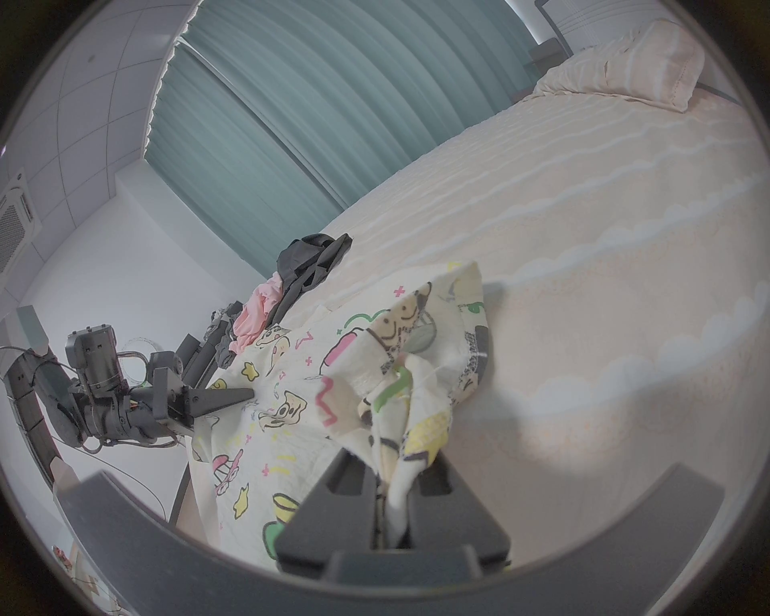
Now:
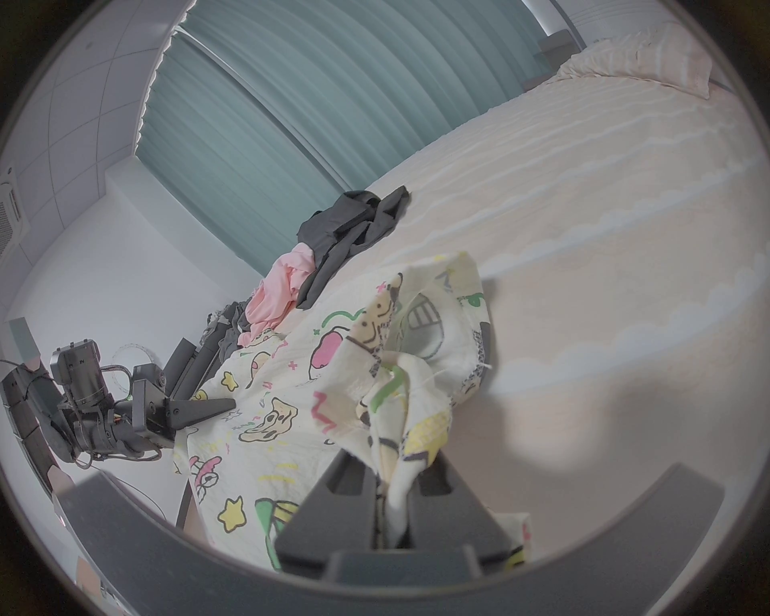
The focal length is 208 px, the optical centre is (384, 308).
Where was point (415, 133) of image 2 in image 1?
[402, 149]
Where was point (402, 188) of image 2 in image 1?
[344, 235]
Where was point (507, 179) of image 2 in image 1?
[384, 253]
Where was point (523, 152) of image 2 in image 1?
[417, 217]
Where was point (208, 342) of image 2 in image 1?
[211, 338]
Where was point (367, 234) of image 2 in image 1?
[314, 277]
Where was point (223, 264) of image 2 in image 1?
[227, 265]
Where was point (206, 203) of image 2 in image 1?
[211, 208]
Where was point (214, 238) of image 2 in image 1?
[219, 240]
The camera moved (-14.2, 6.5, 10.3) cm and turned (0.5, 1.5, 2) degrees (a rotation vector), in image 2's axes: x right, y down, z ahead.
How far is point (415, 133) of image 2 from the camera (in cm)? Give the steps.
In image 1: (402, 149)
Lens distortion: too large to triangulate
Depth by eye ~ 105.9 cm
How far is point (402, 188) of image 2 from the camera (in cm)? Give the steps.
In image 1: (344, 235)
Lens distortion: too large to triangulate
Depth by eye ~ 35.2 cm
